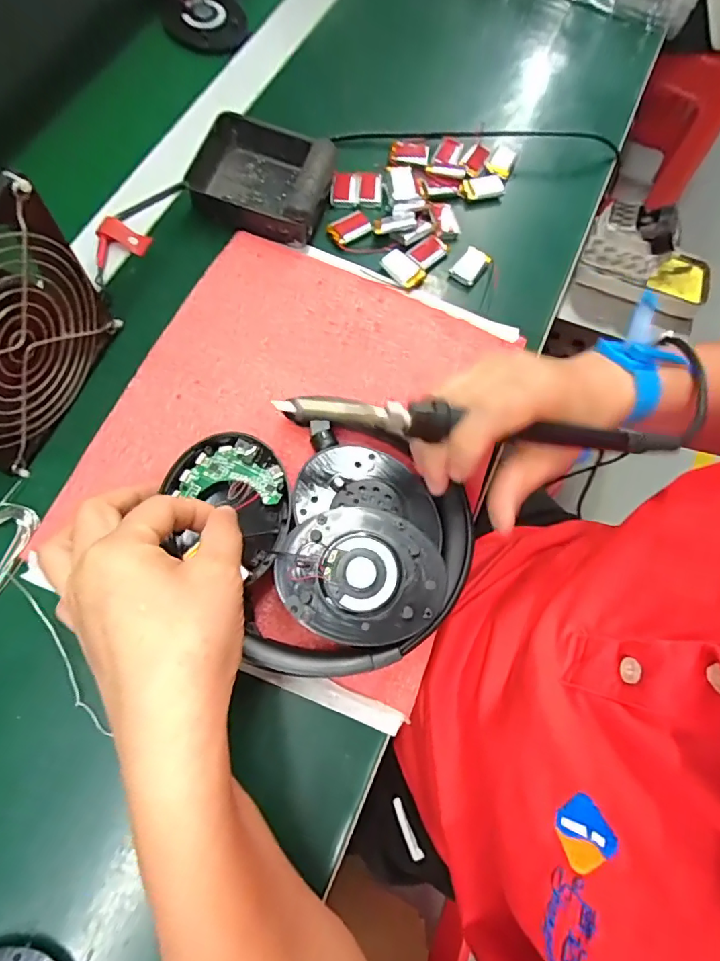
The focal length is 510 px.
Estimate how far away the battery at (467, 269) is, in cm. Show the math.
Edge pixels: (482, 251), (457, 282)
True span ~ 3.1 cm
Apparent span = sqrt((482 - 457)**2 + (282 - 251)**2) = 40 px
Distance from the camera = focal length * true span / apparent span = 510 * 3.1 / 40 = 39.5 cm
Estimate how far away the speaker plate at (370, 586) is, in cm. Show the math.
Edge pixels: (273, 577), (446, 577)
True span ~ 9.0 cm
Apparent span = 446 - 273 = 173 px
Distance from the camera = focal length * true span / apparent span = 510 * 9.0 / 173 = 26.5 cm
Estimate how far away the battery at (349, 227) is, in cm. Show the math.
Edge pixels: (329, 238), (368, 219)
True span ~ 3.4 cm
Apparent span = sqrt((368 - 329)**2 + (238 - 219)**2) = 43 px
Distance from the camera = focal length * true span / apparent span = 510 * 3.4 / 43 = 40.3 cm
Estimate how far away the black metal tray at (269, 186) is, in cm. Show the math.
Edge pixels: (193, 160), (329, 198)
True span ~ 10.6 cm
Apparent span = sqrt((329 - 193)**2 + (198 - 160)**2) = 141 px
Distance from the camera = focal length * true span / apparent span = 510 * 10.6 / 141 = 38.3 cm
